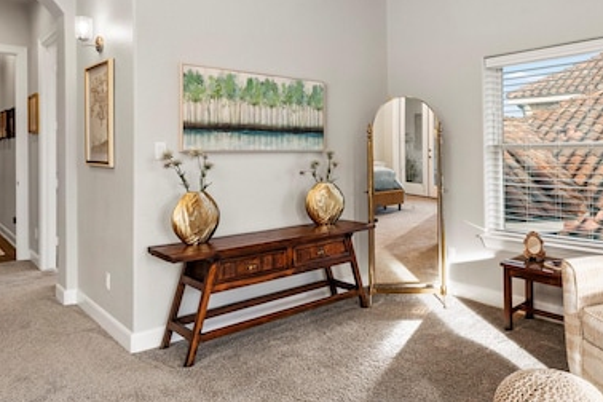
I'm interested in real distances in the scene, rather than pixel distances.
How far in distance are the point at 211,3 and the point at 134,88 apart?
0.81m

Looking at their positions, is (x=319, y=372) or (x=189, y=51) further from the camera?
(x=189, y=51)

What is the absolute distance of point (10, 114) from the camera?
6.73 m

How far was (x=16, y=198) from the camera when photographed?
20.9 ft

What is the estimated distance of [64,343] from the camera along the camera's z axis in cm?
366

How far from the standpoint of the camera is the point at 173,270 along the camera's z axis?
356cm

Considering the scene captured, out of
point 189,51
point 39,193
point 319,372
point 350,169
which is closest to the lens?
point 319,372

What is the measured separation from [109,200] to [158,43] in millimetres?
1143

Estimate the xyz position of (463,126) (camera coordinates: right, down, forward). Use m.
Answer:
(1.33, -0.61, 3.98)

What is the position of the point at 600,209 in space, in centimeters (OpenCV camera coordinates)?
(201, 7, 317)

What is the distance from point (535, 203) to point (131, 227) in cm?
278

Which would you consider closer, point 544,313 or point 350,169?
point 544,313

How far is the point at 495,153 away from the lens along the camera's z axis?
3.84 metres

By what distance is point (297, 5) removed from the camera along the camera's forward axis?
3.98 meters

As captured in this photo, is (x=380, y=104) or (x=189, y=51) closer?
(x=189, y=51)

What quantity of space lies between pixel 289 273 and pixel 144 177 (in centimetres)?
111

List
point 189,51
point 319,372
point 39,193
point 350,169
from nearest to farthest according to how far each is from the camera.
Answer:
point 319,372 → point 189,51 → point 350,169 → point 39,193

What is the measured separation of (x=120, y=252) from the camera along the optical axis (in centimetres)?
361

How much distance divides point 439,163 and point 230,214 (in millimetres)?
1703

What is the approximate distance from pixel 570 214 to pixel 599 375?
138cm

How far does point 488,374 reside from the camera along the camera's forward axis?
8.99 feet

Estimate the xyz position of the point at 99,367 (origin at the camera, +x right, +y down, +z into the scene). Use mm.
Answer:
(-1122, 935, 3233)

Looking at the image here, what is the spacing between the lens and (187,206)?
3.29 meters
